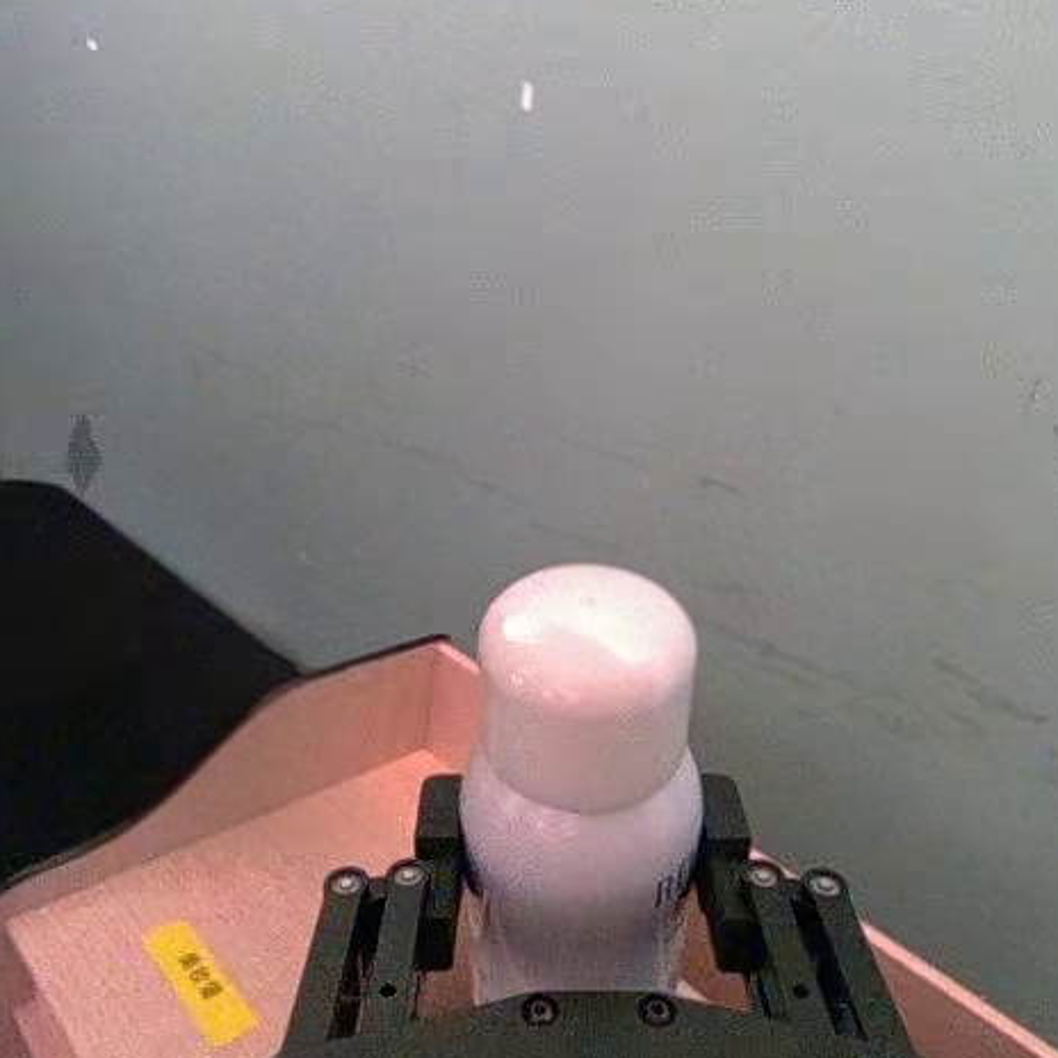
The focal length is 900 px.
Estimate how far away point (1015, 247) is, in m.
0.281
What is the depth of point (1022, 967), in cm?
32.6
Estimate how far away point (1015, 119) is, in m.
0.273
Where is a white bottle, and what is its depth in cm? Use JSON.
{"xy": [580, 787], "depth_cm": 12.8}
